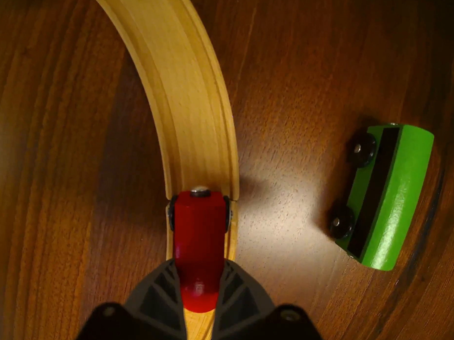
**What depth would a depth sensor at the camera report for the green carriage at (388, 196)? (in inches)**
4.0

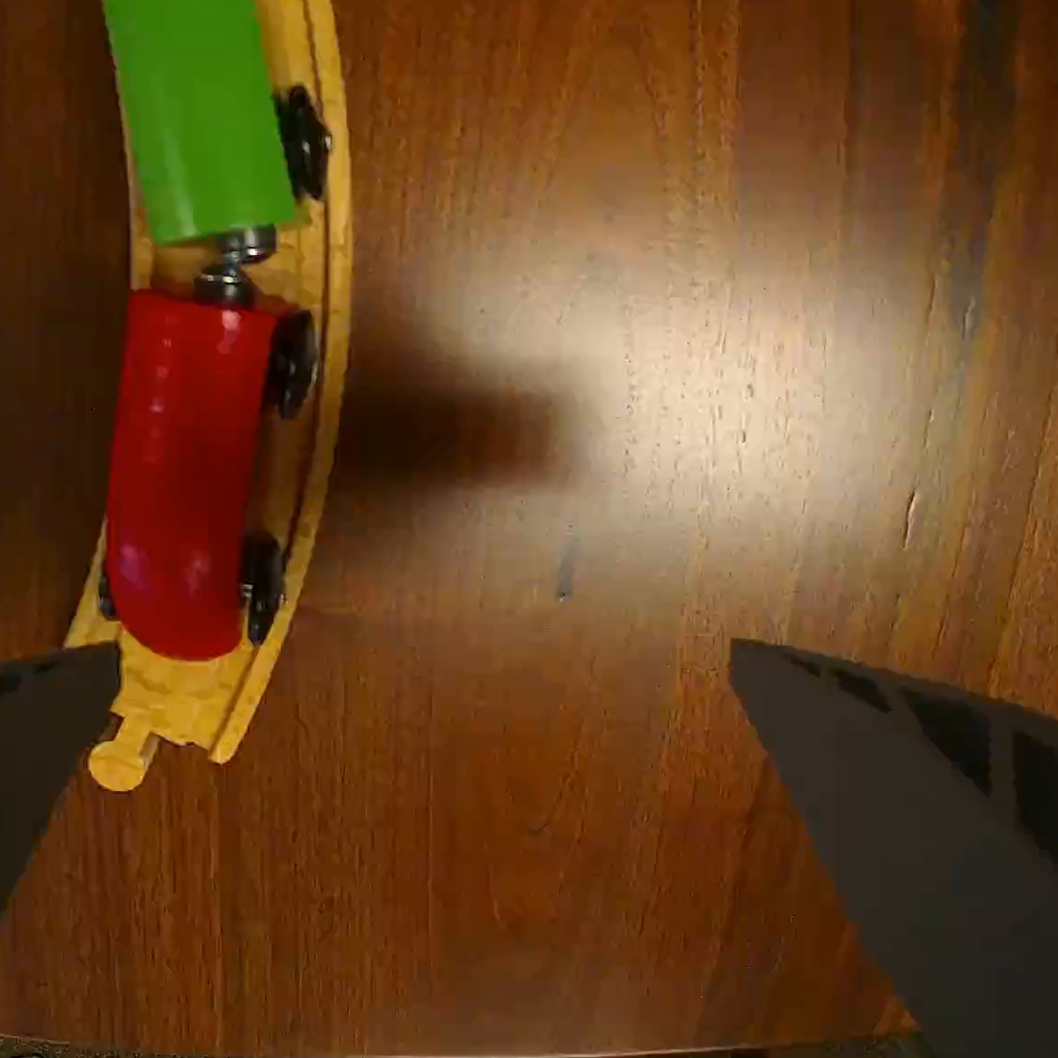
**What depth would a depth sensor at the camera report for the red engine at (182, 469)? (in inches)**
5.3

